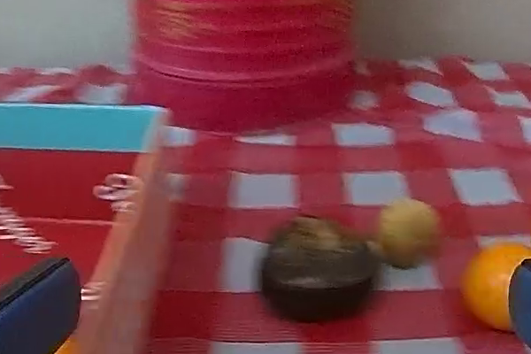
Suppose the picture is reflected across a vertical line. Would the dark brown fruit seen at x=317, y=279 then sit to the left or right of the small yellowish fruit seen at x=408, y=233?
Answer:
right
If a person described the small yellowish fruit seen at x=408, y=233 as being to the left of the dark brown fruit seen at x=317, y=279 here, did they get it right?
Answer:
no
